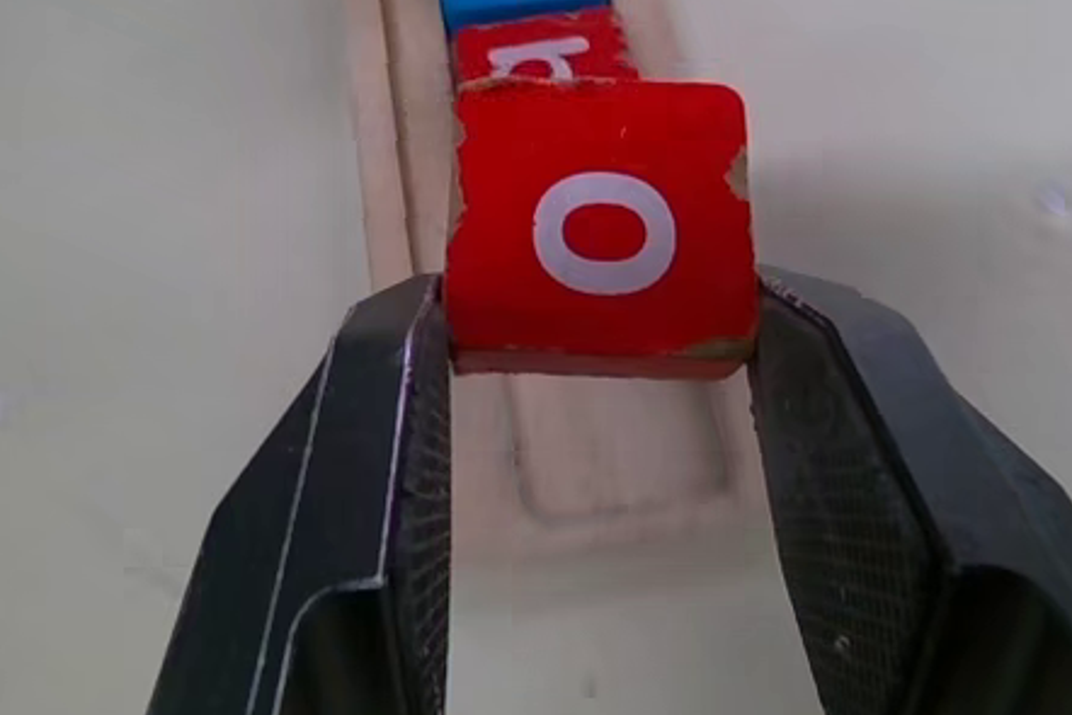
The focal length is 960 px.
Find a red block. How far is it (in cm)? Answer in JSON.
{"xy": [600, 246], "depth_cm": 9.4}
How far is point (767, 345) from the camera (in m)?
0.090
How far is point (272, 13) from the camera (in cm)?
19.0
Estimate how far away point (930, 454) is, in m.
0.064
